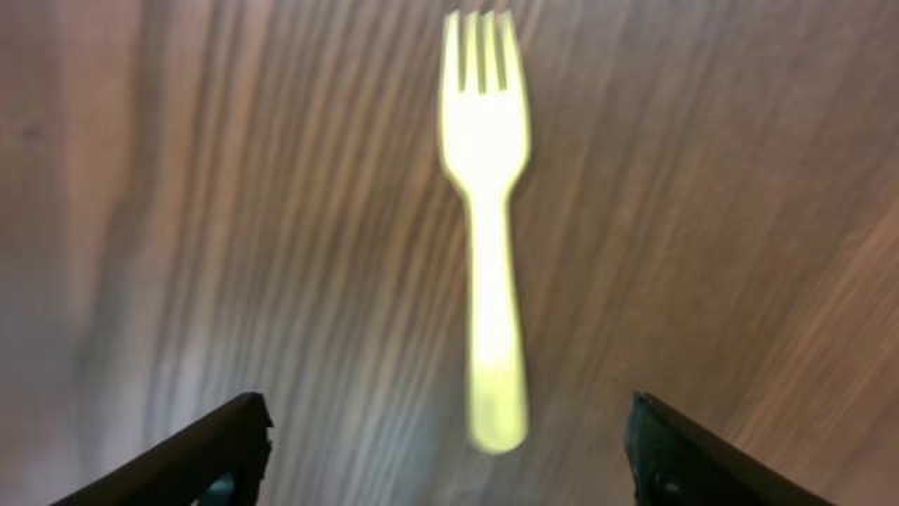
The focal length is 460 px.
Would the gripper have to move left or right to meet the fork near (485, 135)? Pretty sure it's right.
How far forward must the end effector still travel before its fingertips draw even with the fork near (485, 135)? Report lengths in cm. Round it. Roughly 7 cm.
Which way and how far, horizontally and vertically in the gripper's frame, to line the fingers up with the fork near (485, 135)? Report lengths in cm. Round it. You'd move 1 cm right and 4 cm up.
